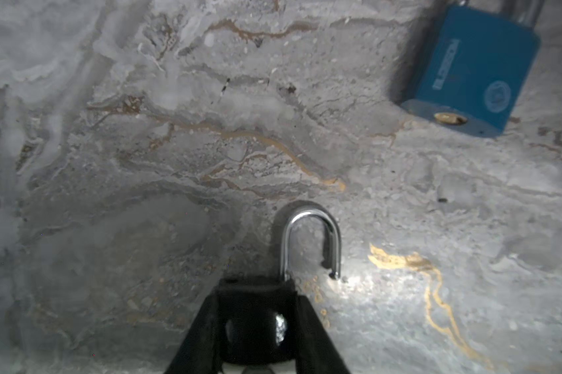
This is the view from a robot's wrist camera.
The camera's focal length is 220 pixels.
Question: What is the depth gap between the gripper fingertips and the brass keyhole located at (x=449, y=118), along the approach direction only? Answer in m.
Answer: 0.027 meters.

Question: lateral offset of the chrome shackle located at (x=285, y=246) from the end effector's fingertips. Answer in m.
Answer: 0.013 meters to the right.

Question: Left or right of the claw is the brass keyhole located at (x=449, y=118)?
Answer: Right.

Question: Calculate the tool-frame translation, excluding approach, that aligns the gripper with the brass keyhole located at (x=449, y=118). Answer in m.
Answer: 0.077 meters to the right, 0.071 meters up.

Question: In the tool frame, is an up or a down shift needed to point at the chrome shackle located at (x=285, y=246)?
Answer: Up.

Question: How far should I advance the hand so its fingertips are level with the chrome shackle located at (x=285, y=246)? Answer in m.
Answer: 0.016 meters.

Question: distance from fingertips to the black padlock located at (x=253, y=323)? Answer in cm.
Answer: 1.3 centimeters.

